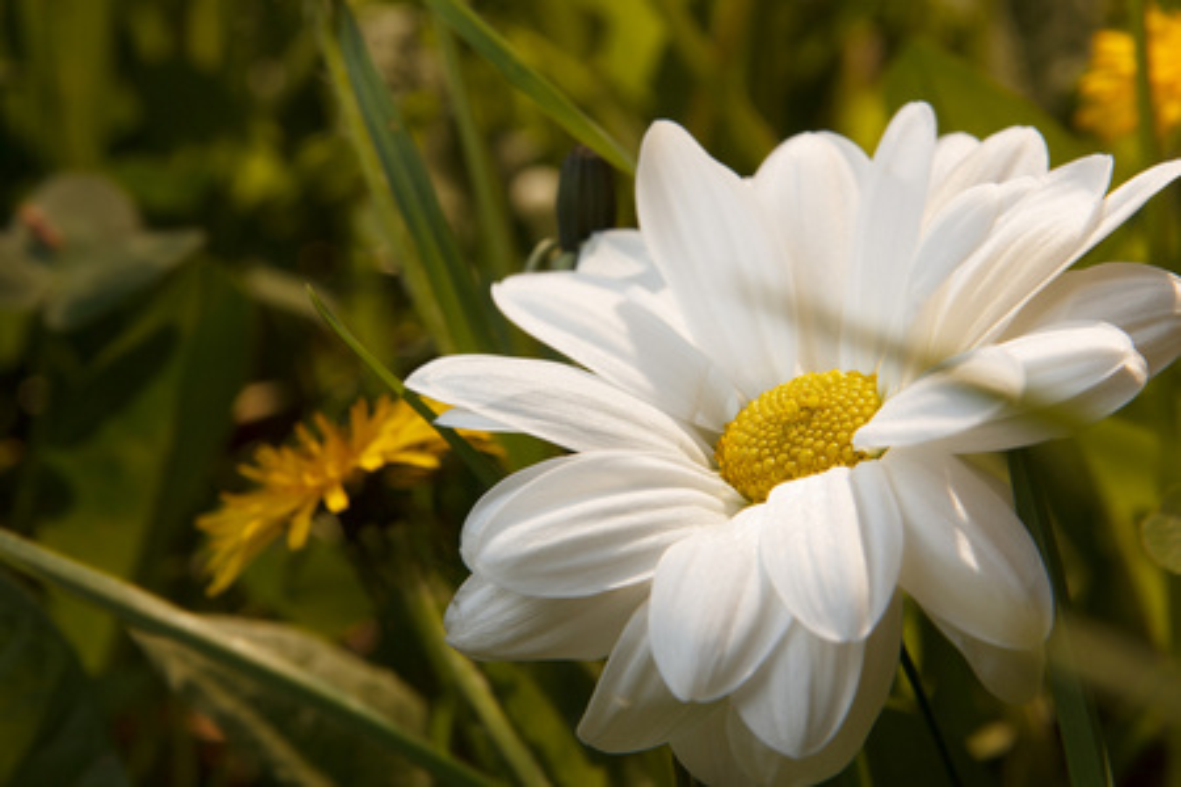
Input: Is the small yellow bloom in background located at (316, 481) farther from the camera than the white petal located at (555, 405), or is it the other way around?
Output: small yellow bloom in background
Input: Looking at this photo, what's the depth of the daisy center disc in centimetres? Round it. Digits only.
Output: 18
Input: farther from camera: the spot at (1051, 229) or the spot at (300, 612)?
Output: spot at (300, 612)
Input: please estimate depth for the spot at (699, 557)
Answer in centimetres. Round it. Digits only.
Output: 16
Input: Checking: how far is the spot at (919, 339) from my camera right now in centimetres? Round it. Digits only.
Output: 18
